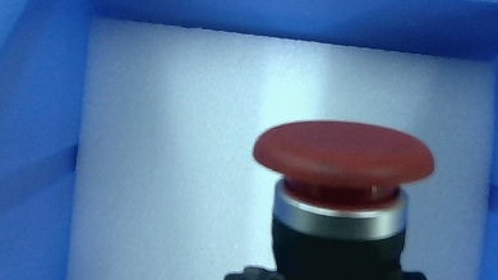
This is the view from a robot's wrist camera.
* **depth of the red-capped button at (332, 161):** 13.1 centimeters
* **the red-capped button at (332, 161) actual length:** 4.1 centimeters
